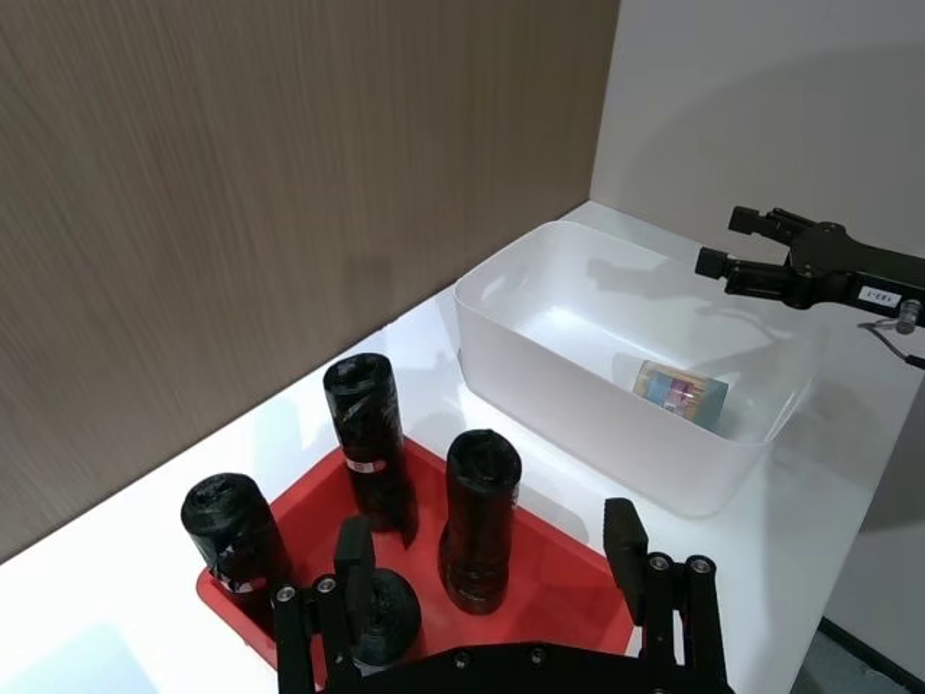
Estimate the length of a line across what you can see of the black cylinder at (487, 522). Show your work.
Actual size ≈ 3.9 cm
Edge pixels: (447, 519), (512, 525)
Size in pixels = √((512 - 447)² + (525 - 519)²) = 65 px
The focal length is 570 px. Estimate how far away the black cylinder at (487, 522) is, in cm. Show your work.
Distance = focal length × actual size / size in pixels = 570 × 3.9 / 65 = 34.2 cm
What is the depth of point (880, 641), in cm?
89.8
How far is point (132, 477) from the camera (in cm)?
49.1
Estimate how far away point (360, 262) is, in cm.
58.8
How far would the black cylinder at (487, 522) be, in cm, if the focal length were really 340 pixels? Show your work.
Distance = focal length × actual size / size in pixels = 340 × 3.9 / 65 = 20.4 cm
